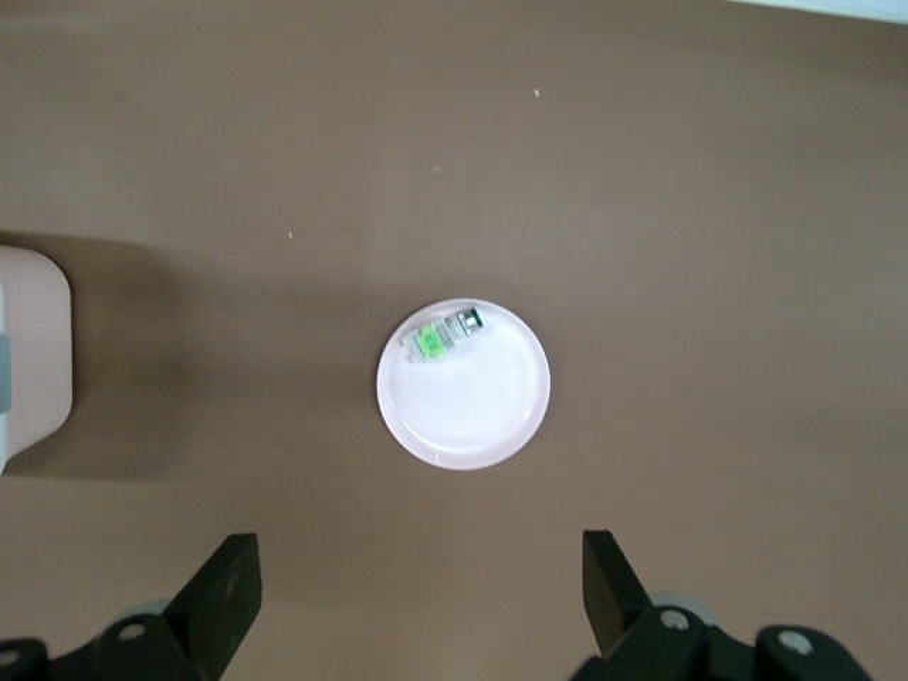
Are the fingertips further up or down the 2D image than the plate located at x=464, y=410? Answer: down
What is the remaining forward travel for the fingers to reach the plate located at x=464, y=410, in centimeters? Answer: 43.7 cm
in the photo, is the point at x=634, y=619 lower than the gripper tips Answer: yes
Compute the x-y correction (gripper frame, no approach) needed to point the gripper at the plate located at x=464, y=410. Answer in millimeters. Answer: right by 23 mm; down by 66 mm
